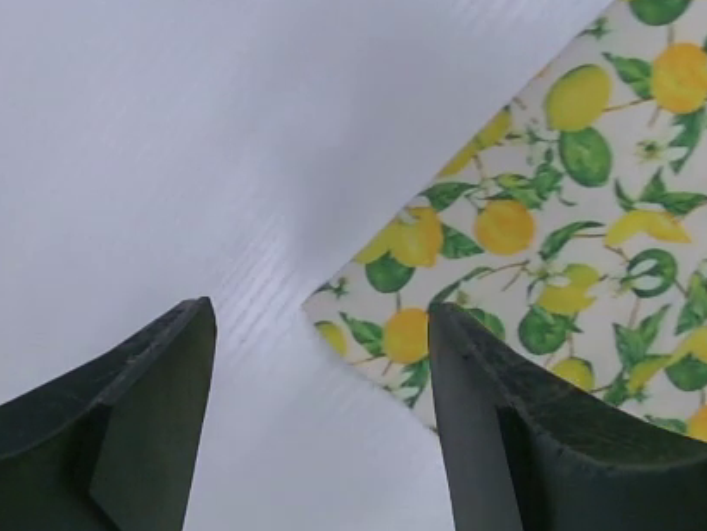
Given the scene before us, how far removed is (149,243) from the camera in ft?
0.838

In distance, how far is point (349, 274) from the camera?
255 millimetres

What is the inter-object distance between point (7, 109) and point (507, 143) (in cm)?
18.7

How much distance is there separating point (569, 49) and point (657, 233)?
7.4cm

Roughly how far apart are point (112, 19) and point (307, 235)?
0.107 m

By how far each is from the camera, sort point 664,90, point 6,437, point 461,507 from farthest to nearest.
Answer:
point 664,90 → point 461,507 → point 6,437

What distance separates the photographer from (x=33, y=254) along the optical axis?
25.8cm

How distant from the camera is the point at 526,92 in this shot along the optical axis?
24.1 centimetres

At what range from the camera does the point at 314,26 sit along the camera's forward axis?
0.787ft

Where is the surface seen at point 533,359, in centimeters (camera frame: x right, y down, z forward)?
(6.8, 3.5, 25.8)

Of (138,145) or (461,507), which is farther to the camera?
(138,145)

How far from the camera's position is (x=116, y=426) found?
0.091 m

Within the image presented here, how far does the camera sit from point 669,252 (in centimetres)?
24.6

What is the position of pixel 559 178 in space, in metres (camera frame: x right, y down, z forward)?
(0.074, -0.032, 0.244)

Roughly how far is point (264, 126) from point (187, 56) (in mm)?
38

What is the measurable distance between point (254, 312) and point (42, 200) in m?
0.092

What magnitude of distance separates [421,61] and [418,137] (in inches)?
1.07

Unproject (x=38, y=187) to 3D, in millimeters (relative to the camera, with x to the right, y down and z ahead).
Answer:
(-120, -30, 253)

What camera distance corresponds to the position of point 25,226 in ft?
0.841

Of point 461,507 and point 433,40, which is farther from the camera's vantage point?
point 433,40

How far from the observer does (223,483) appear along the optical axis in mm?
272

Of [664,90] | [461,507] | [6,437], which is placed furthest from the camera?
[664,90]
